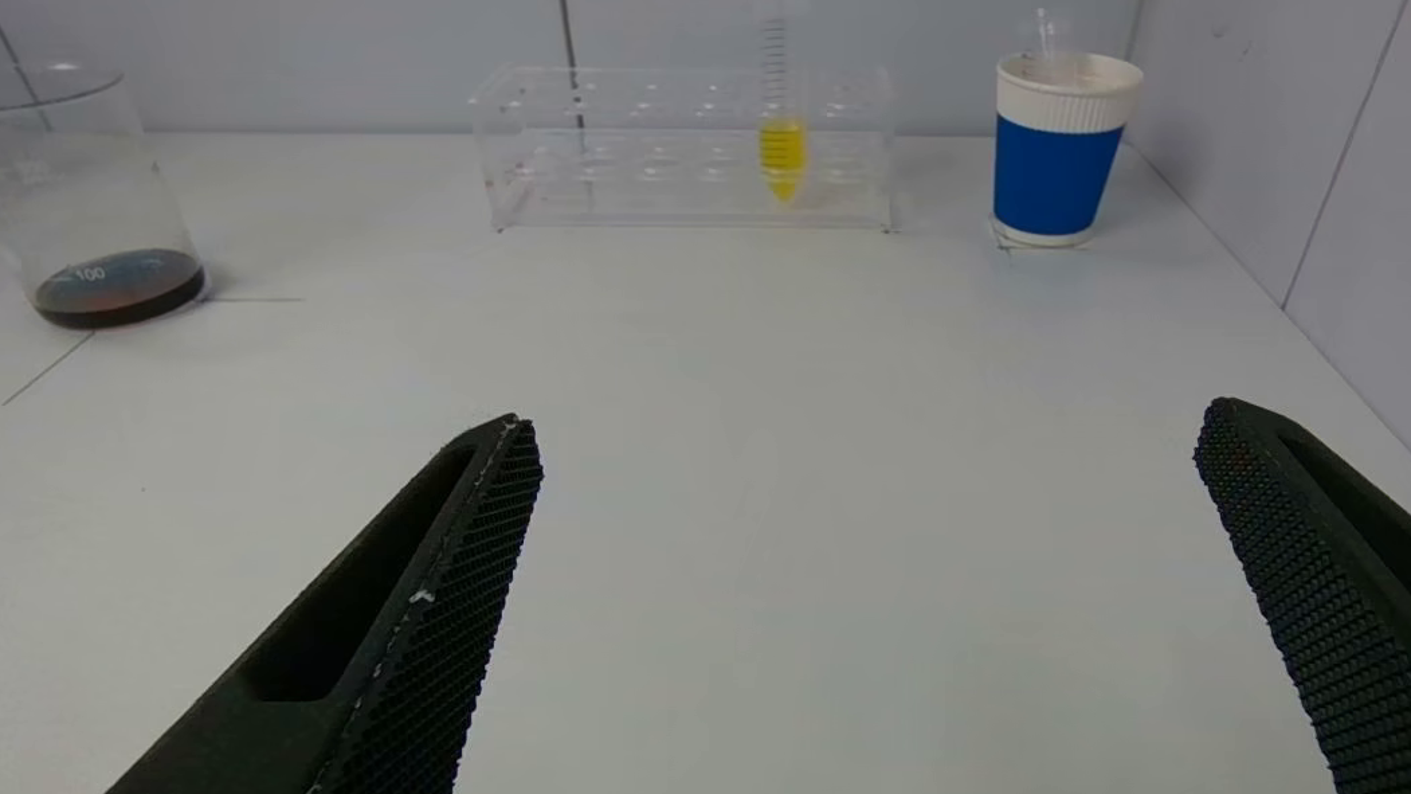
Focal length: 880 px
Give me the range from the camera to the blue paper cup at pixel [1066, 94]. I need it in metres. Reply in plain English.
Somewhere near 0.441 m.

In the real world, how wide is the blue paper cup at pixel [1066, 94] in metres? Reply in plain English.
The blue paper cup at pixel [1066, 94]: about 0.062 m.

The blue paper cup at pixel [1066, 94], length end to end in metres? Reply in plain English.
It comes to about 0.109 m.

